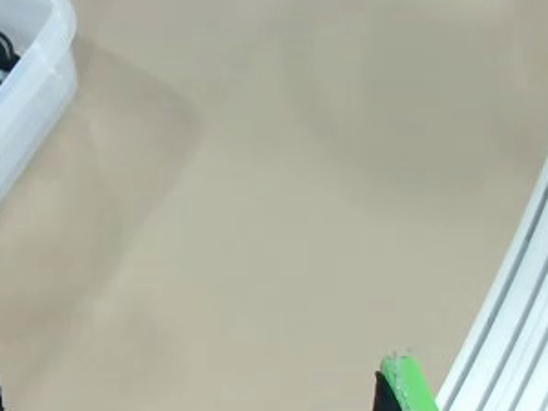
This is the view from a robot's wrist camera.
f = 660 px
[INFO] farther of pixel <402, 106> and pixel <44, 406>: Pixel <402, 106>.
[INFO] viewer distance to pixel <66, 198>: 49 centimetres.
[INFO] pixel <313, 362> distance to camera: 46 centimetres.
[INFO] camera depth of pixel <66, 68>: 47 centimetres.
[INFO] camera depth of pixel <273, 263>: 48 centimetres.
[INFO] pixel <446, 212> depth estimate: 49 centimetres.
